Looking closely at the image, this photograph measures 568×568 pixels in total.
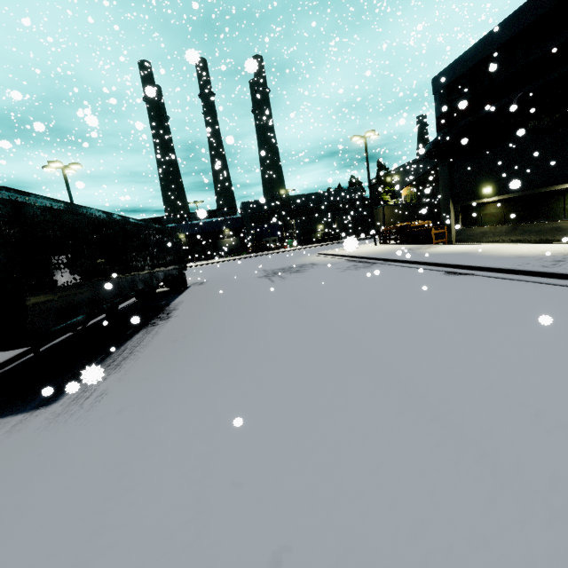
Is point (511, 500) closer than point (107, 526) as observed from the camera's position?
Yes

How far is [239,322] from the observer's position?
8891 mm

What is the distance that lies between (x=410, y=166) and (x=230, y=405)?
3185 inches

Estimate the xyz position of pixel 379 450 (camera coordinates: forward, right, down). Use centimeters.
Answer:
(305, 103, 179)

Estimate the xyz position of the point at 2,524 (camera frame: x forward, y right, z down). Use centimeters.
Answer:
(287, -284, 242)

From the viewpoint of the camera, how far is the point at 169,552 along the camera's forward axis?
2.34 m

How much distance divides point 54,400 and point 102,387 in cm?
82

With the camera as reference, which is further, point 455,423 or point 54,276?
point 54,276

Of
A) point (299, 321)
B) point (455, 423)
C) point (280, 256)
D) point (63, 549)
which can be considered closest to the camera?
point (63, 549)

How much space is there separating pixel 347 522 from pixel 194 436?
7.21 feet

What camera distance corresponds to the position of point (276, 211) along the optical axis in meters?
57.0

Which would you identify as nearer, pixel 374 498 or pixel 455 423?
pixel 374 498

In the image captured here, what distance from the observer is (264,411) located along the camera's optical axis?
13.3 ft

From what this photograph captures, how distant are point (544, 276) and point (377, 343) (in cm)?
649

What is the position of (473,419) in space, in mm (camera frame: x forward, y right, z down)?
(3289, 2194, 1567)

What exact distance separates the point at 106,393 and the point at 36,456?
5.17ft

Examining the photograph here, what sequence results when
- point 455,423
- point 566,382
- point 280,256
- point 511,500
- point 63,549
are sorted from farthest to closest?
1. point 280,256
2. point 566,382
3. point 455,423
4. point 63,549
5. point 511,500

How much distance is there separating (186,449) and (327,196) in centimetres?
5932

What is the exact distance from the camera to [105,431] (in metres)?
4.16

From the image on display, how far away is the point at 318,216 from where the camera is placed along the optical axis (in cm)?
5044

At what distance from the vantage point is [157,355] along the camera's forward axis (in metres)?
7.08

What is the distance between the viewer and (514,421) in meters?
3.17

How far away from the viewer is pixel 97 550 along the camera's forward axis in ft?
8.03
